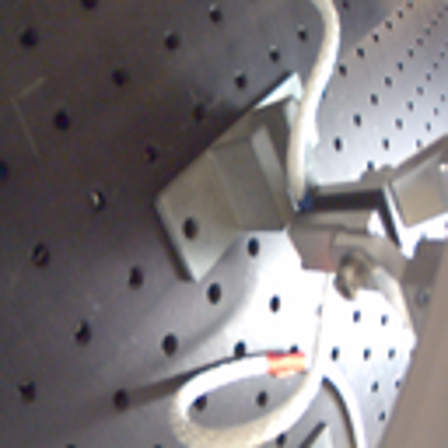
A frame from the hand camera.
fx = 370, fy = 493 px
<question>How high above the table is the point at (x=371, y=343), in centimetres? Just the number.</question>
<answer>0.0</answer>
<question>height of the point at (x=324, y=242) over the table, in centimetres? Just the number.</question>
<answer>4.3</answer>
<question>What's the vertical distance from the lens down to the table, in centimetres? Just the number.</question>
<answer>12.5</answer>
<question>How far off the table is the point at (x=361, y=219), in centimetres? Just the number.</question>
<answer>5.8</answer>
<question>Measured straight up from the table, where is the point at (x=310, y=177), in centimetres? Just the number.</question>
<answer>2.9</answer>
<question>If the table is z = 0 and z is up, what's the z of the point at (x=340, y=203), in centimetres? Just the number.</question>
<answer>4.1</answer>
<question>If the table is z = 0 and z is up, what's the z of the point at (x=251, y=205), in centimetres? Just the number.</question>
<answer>1.6</answer>
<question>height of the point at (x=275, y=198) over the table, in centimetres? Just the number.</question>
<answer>2.9</answer>
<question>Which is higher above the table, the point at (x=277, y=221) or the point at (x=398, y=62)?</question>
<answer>point at (x=277, y=221)</answer>
